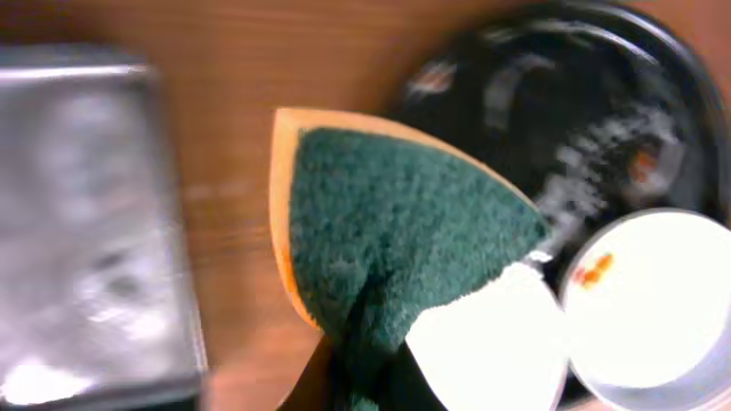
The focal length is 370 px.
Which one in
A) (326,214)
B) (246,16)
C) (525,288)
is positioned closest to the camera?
(326,214)

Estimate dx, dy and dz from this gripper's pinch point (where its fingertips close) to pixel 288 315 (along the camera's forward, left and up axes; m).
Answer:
(0.212, 0.065, -0.057)

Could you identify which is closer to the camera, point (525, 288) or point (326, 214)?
point (326, 214)

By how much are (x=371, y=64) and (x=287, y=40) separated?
0.211 ft

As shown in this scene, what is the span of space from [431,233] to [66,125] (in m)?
0.29

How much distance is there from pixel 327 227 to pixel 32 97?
0.932 ft

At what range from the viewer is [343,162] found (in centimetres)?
7.7

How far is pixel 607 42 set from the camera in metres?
0.30

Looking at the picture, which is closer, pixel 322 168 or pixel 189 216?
pixel 322 168

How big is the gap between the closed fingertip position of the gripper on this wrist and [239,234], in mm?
218

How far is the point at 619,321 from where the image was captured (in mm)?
356

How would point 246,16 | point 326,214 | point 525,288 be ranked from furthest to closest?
1. point 525,288
2. point 246,16
3. point 326,214

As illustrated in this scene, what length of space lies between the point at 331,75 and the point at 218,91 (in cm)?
8.3

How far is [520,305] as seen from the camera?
1.077 ft

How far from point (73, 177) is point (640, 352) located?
0.52m

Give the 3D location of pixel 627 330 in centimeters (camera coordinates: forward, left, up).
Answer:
(36.0, -25.5, -12.2)

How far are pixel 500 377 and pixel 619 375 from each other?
141 millimetres

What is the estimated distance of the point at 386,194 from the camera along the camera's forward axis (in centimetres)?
7.6

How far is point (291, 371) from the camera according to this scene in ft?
1.04

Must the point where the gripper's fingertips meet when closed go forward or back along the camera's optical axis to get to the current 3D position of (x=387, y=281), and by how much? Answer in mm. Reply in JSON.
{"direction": "back", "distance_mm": 22}

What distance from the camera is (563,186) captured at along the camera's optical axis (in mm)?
321

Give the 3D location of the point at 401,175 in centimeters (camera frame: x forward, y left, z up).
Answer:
(7.7, -0.7, 0.6)

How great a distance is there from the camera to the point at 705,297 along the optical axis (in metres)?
0.37

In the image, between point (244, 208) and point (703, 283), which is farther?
point (703, 283)

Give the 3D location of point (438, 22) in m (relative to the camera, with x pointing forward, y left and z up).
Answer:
(0.284, -0.054, 0.142)

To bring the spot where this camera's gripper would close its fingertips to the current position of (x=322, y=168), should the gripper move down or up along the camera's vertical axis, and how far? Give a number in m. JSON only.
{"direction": "up", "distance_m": 0.042}

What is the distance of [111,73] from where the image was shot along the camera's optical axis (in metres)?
0.25
